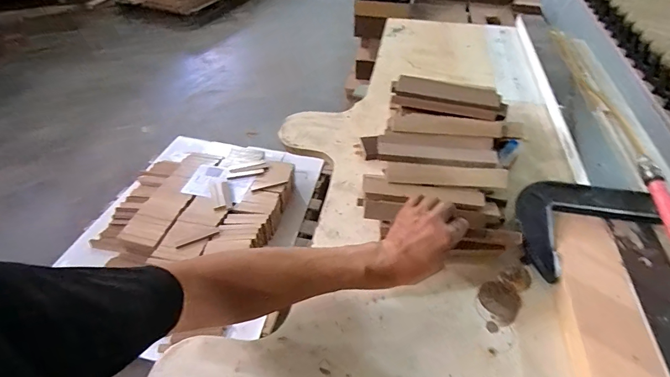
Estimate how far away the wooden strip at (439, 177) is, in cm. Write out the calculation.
Endpoints: (384, 172), (507, 179)
Physical span ≈ 18.8 cm
Span in pixels = √((507 − 384)² + (179 − 172)²) = 123 px
Focal length ≈ 380 px
Distance from the camera = focal length × physical span ÷ span in pixels = 380 × 18.8 ÷ 123 = 58.1 cm
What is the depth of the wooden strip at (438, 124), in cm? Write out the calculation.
Endpoints: (388, 121), (502, 128)
Physical span ≈ 19.2 cm
Span in pixels = √((502 − 388)² + (128 − 121)²) = 114 px
Distance from the camera = focal length × physical span ÷ span in pixels = 380 × 19.2 ÷ 114 = 64.0 cm
